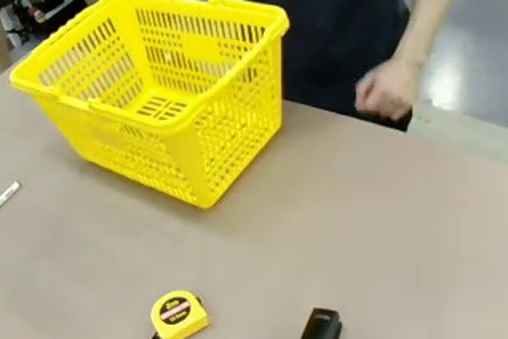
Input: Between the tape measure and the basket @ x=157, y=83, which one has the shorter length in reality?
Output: tape measure
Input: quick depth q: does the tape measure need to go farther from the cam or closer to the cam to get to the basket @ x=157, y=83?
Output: farther
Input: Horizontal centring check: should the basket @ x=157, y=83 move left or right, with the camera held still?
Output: right
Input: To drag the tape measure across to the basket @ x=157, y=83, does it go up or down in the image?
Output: up
